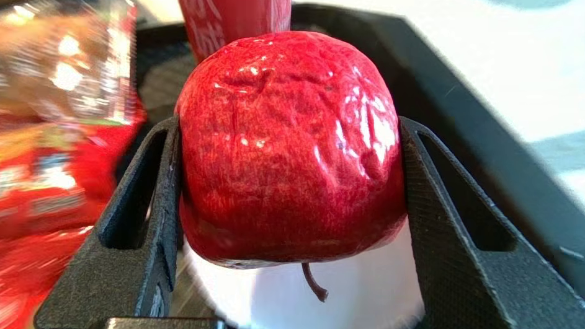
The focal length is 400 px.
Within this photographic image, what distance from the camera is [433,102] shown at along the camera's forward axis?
0.230 metres

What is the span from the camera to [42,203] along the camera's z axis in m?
0.157

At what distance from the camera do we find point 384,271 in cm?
18.2

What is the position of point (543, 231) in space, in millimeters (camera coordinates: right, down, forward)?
(103, 27, 179)

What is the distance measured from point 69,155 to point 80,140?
0.039 ft

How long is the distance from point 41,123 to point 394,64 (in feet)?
0.675

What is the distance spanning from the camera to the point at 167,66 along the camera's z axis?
0.287 metres

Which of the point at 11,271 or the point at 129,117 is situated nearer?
the point at 11,271

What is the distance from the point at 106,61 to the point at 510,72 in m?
0.271

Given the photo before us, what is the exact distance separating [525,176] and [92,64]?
8.81 inches

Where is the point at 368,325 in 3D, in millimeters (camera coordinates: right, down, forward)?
(29, 63, 167)

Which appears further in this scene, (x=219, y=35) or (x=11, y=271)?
(x=219, y=35)

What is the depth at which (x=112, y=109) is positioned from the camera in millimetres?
202

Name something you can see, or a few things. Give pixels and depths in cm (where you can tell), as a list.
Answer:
- wrinkled red fruit [290,147]
- white paper cup [317,307]: 17.0 cm
- black tray [479,122]

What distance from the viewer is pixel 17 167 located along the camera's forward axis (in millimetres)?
166

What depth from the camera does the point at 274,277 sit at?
17.6cm

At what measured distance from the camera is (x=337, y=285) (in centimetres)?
17.7
